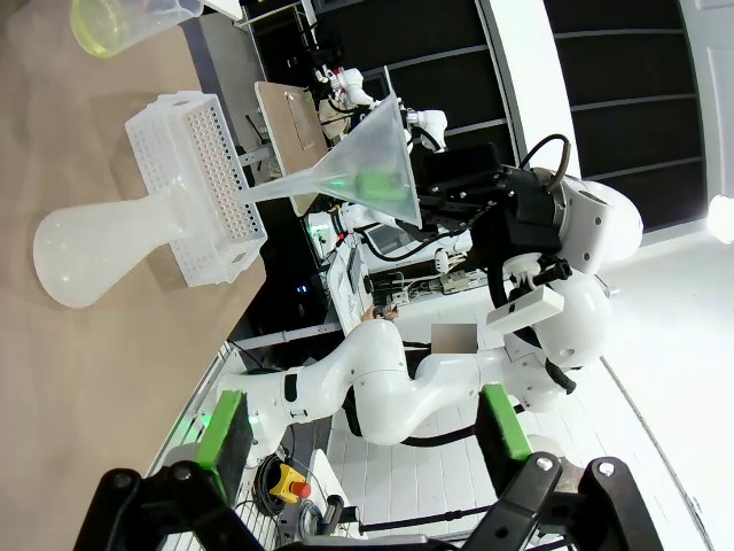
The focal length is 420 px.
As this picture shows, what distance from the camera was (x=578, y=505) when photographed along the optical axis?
8.8 centimetres

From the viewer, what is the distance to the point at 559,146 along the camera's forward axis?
399.6 centimetres

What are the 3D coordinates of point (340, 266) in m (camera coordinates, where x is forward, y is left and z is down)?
(2.092, 0.129, -0.082)

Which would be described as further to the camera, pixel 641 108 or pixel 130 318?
pixel 641 108

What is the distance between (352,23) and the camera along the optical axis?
12.235 ft

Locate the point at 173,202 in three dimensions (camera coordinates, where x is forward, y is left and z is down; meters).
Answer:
(0.321, 0.162, -0.068)

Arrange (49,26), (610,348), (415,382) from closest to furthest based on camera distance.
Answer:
(49,26) → (415,382) → (610,348)

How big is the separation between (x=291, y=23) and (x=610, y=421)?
4.89 meters

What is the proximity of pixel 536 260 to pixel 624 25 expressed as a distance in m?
4.96

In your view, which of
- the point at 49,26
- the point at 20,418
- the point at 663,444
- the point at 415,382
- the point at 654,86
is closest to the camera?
the point at 20,418

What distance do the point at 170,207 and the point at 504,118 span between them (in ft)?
14.70

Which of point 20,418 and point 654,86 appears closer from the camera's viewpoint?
point 20,418

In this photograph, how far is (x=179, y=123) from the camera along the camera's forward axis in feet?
1.64

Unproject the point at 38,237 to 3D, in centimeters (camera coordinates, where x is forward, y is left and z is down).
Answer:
(30.6, 31.1, -4.4)

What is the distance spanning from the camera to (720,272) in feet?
11.47

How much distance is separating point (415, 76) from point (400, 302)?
248.0 centimetres

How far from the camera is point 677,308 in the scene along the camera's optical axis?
11.083ft

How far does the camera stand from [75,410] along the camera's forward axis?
32.1 cm

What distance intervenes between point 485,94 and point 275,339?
11.260 ft

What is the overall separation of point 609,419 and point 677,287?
6.700ft

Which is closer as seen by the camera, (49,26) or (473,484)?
(49,26)

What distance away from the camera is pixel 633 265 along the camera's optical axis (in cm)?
427.0

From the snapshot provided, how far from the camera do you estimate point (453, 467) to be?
2.88 metres
